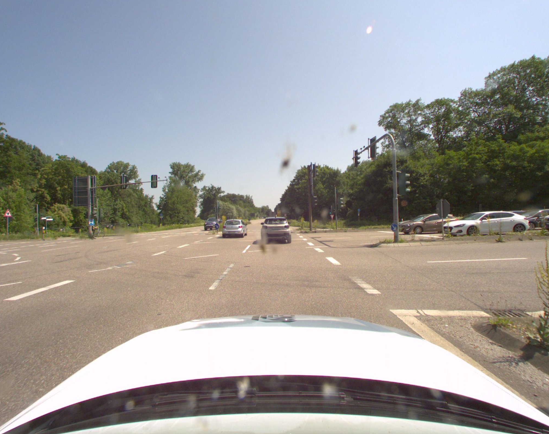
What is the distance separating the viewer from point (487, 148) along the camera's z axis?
33.7 m

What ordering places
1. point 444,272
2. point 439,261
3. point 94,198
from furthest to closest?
point 94,198
point 439,261
point 444,272

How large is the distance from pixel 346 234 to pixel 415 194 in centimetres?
2154

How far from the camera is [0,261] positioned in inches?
462

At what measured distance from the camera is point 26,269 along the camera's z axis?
897cm

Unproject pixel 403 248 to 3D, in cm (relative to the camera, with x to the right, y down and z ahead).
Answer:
(547, 133, 1134)

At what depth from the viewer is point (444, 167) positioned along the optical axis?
120 ft

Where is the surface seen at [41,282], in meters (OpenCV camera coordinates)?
(-5.78, 1.60, 6.48)

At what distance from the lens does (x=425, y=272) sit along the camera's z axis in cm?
682

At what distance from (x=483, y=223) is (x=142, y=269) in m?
17.8

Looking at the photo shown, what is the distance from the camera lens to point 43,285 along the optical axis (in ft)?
20.0

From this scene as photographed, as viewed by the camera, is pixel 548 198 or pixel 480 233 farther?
pixel 548 198

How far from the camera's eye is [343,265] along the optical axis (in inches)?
315

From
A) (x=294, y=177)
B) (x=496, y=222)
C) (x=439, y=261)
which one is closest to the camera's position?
(x=439, y=261)

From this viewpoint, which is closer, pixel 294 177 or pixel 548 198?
pixel 548 198

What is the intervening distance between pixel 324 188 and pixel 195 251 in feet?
134

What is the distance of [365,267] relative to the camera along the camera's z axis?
7.58 meters

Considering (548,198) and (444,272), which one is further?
(548,198)

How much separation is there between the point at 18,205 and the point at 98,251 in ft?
121

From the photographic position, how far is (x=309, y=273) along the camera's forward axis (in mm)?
7064

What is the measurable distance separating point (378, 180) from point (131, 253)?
36.3 metres

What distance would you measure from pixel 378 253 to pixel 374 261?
1966 millimetres

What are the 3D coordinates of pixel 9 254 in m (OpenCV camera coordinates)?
(-15.68, 2.16, 15.40)
